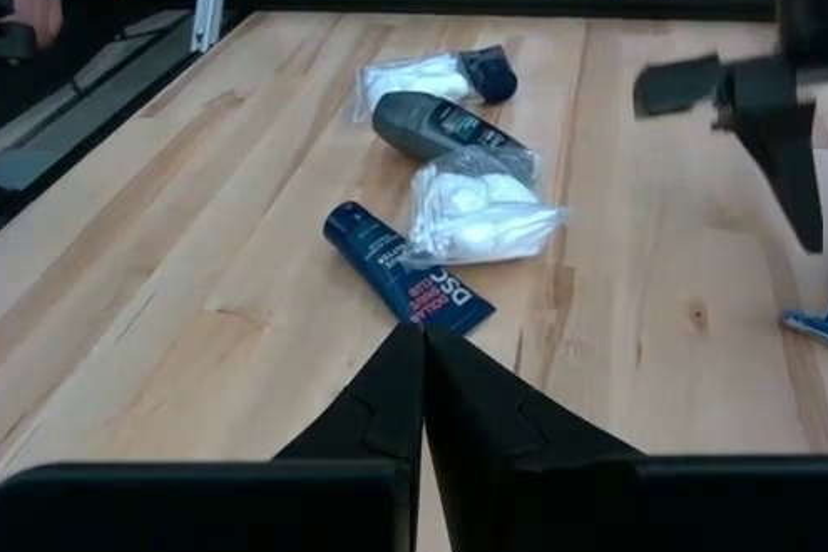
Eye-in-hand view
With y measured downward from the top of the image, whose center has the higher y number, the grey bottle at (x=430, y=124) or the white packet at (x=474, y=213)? the white packet
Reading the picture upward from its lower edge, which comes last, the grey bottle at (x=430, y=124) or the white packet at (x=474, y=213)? the grey bottle
